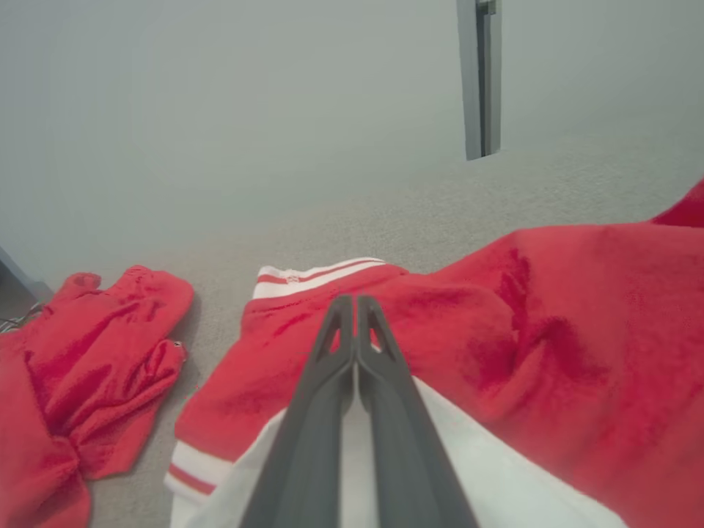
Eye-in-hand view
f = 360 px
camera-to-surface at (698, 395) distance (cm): 11.9
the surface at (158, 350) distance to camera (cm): 20.0
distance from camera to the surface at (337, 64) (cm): 58.6
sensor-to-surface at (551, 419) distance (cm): 12.2
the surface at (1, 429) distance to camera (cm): 16.2
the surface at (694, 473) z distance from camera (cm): 10.5
